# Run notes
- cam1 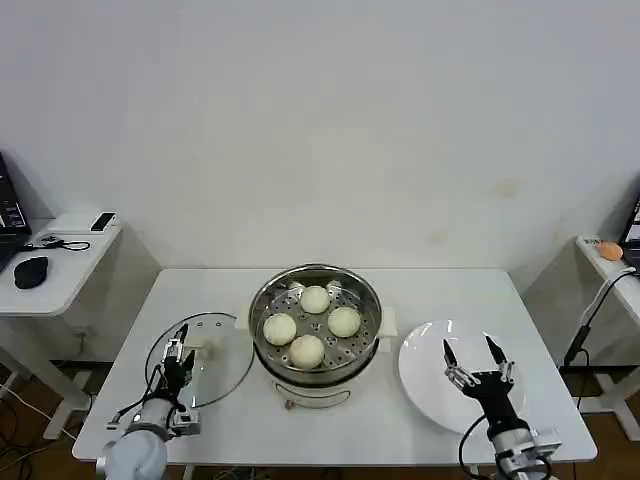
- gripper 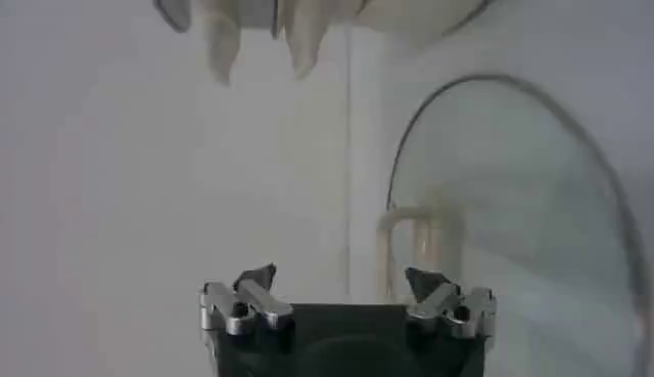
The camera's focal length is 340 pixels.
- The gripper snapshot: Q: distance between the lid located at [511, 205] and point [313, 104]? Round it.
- About 41 cm.
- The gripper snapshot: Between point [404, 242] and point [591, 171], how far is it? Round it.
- About 22 cm.
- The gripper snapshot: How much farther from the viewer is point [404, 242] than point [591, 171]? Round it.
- About 20 cm.
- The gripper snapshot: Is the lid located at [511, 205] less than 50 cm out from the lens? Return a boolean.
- True
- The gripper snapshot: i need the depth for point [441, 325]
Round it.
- About 13 cm.
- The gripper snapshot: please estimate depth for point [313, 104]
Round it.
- About 57 cm.
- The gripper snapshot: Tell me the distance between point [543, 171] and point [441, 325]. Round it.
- About 12 cm.
